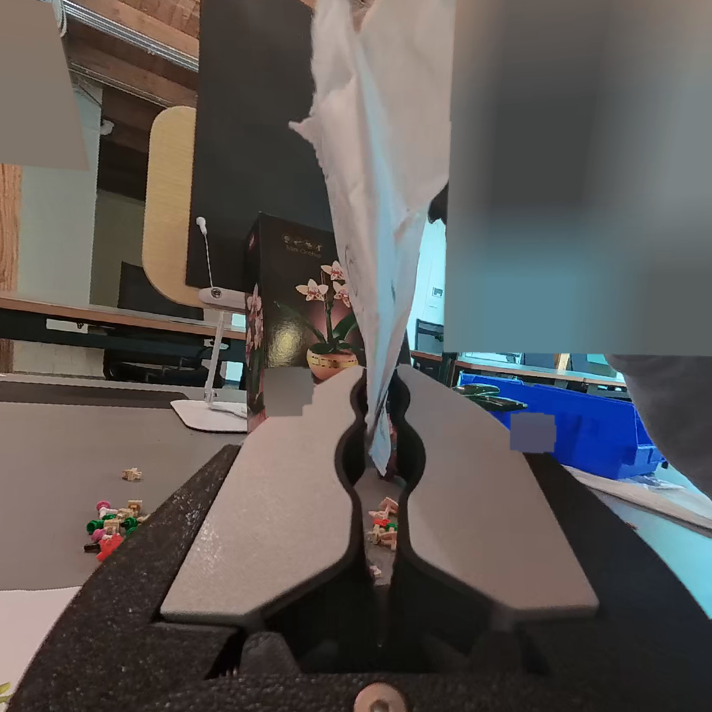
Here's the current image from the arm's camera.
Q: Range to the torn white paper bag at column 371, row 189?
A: Around 3.4 in.
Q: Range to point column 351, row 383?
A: Around 4.6 in.
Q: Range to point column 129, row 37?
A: Around 163.3 in.
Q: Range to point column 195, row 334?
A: Around 76.7 in.
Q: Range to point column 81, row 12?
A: Around 152.5 in.
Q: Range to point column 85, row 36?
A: Around 206.4 in.
